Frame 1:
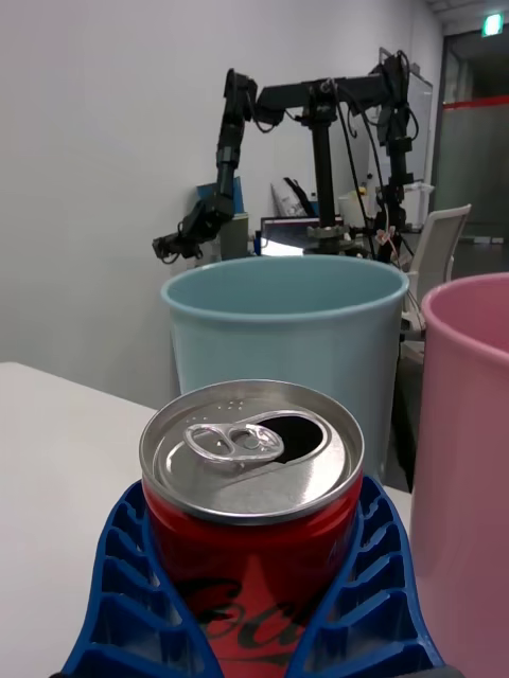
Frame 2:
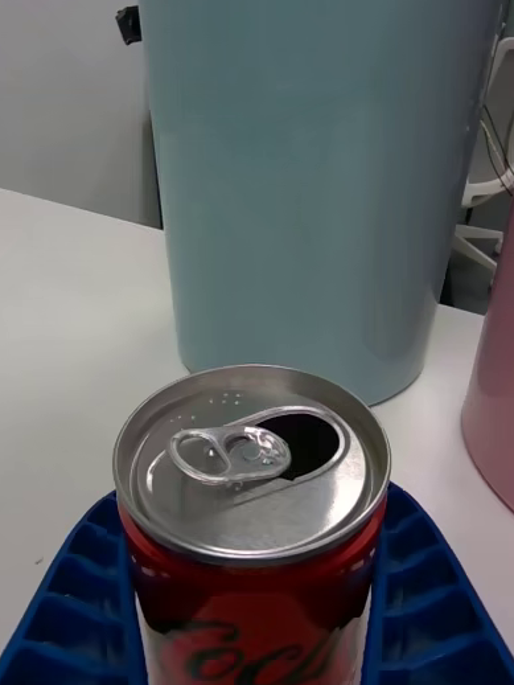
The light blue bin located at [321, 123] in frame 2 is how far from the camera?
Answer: 0.6 ft.
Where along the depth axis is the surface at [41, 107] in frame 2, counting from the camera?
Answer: 4.5 ft.
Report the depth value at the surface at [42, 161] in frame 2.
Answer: 4.7 ft.
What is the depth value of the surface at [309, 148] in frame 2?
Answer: 0.6 ft.
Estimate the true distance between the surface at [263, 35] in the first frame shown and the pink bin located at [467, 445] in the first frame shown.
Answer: 8.5 ft.
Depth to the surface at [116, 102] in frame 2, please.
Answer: 5.2 ft.
